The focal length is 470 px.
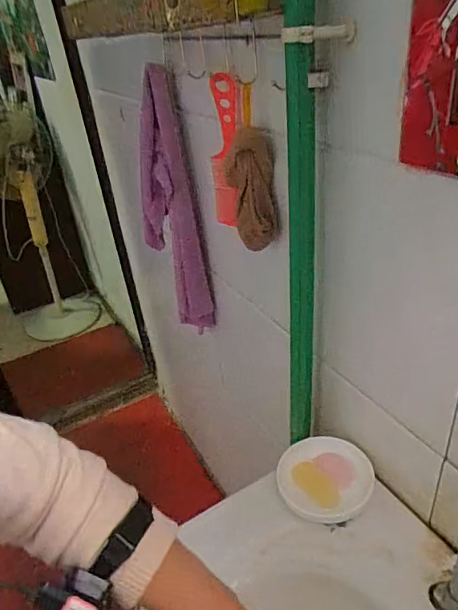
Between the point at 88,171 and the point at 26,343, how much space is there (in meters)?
1.083

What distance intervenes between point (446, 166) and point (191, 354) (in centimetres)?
161.2

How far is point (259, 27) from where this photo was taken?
21.22 inches

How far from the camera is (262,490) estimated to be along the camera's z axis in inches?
25.10

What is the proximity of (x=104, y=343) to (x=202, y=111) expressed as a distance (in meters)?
2.041

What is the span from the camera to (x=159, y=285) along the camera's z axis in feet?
6.082

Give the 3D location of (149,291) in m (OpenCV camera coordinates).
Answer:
(-0.323, -0.052, 1.895)

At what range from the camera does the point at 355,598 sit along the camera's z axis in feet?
1.726

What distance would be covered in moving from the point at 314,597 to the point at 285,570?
0.143 feet

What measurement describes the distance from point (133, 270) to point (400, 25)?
5.099ft

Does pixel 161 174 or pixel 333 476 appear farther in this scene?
pixel 161 174

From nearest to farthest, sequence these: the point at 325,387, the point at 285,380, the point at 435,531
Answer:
the point at 435,531 < the point at 325,387 < the point at 285,380

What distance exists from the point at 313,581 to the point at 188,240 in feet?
2.033

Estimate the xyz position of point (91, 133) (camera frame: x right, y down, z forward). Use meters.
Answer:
(-0.461, -0.569, 1.583)

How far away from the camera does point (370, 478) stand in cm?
62.2

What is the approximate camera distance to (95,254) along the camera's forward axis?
2519 mm

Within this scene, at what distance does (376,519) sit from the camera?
0.584 m

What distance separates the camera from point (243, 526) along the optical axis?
0.607m

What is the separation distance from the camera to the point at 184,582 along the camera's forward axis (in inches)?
15.60

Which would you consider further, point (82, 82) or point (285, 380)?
point (285, 380)

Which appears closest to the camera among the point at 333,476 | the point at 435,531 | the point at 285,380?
the point at 435,531

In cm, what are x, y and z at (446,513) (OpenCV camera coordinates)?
(26.2, 25.1, 55.6)

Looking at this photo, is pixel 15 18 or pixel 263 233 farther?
pixel 15 18
